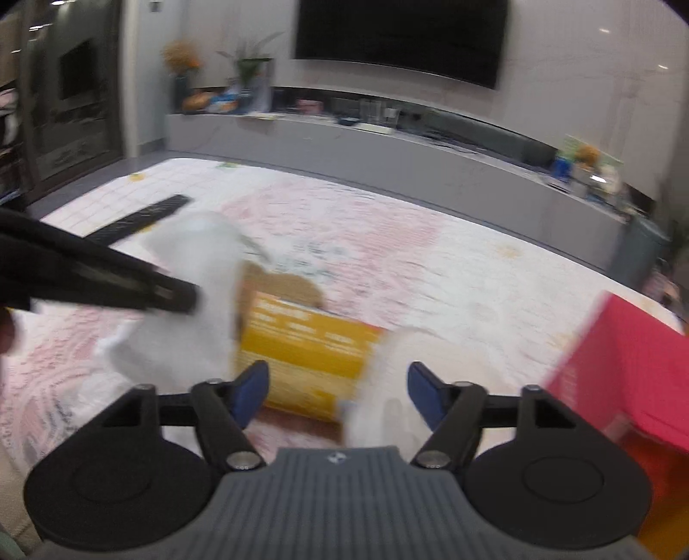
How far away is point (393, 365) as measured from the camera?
18.4cm

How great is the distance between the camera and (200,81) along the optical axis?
1.927 meters

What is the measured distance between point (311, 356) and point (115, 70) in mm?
2754

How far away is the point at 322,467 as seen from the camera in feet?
0.182

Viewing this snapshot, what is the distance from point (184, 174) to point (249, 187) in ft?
0.551

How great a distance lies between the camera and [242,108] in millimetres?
1778

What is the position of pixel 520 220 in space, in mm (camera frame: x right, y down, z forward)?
(910, -357, 1423)

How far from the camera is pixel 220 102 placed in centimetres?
179.2

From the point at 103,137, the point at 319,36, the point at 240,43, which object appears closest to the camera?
the point at 319,36

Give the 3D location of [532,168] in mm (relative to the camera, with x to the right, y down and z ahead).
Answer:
(1059, -680, 1462)

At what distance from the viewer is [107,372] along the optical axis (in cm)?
20.4

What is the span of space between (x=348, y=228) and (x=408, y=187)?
1.302 metres

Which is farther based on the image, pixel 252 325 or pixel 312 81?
pixel 312 81

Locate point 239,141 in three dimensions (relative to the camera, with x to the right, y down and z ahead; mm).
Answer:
(-636, -948, 1819)

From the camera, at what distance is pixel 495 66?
1.169 meters

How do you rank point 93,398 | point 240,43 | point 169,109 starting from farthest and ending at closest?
1. point 169,109
2. point 240,43
3. point 93,398

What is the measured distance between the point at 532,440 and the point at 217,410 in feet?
0.248

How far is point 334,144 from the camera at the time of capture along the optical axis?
63.49 inches

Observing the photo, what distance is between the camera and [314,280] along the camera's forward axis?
326 millimetres

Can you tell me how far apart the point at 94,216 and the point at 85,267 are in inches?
18.39

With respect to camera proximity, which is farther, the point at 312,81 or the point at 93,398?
the point at 312,81

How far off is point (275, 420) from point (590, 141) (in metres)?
1.933

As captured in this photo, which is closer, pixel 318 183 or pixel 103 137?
pixel 318 183
